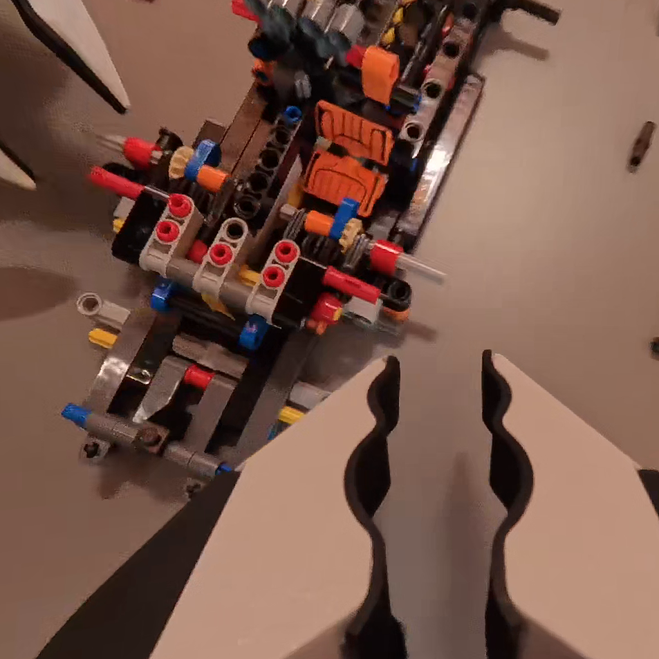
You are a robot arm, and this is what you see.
The chassis @ column 309, row 180 and the surface at column 342, row 427 sit about 11.1 centimeters from each other.
The distance from the camera to the surface at column 633, row 126 exceeds that to the surface at column 342, row 427 by 10.0 centimeters.
Weighing the chassis @ column 309, row 180 against the surface at column 190, row 12 for camera distance, the nearer is the chassis @ column 309, row 180.
